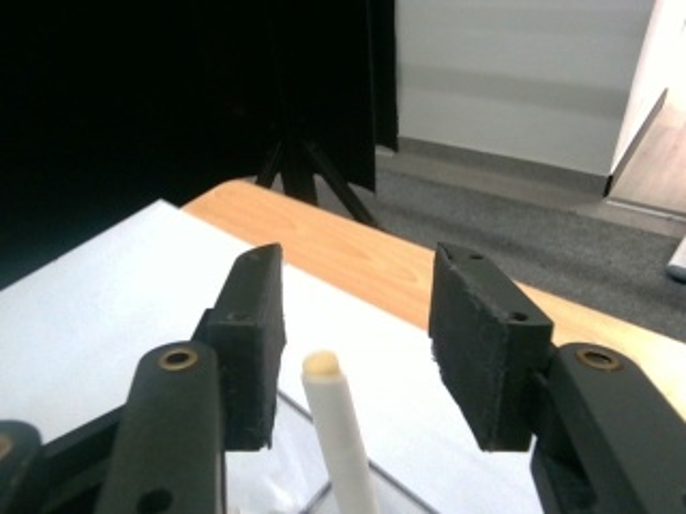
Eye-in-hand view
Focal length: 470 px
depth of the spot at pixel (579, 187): 1519 millimetres
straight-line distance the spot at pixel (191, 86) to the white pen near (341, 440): 1068 millimetres
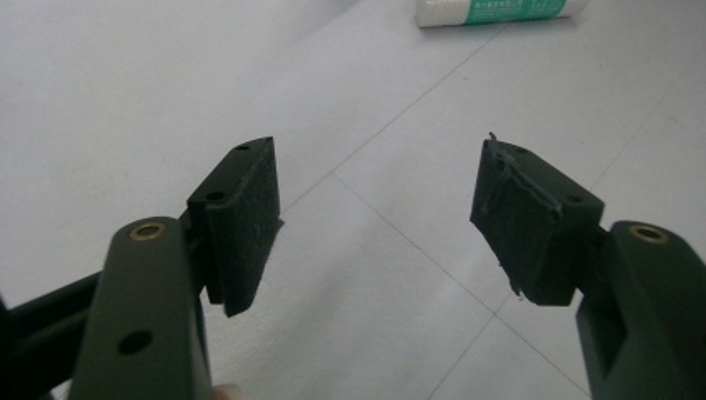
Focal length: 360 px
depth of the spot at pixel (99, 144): 183 millimetres
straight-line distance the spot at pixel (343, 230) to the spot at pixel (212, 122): 93 millimetres
